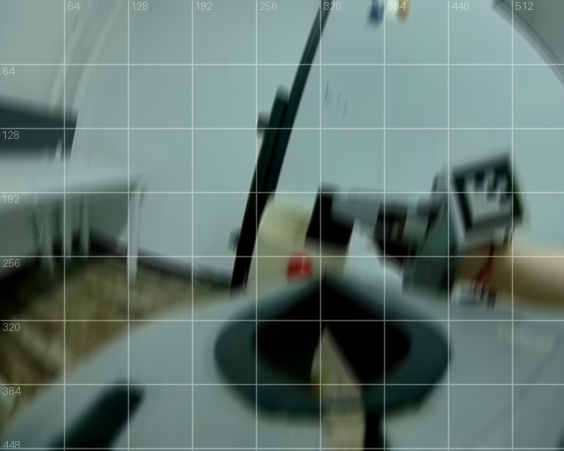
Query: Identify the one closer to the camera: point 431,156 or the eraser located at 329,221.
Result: the eraser located at 329,221
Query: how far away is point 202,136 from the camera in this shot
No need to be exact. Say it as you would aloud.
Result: one hundred ten centimetres
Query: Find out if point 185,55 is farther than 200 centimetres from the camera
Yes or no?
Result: no
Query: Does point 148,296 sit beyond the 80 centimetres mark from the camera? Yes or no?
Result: yes
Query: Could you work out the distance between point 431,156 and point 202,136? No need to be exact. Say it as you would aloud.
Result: one hundred twenty centimetres
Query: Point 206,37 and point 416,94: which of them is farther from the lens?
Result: point 206,37
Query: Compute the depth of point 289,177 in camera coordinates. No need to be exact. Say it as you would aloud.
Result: thirty-one centimetres
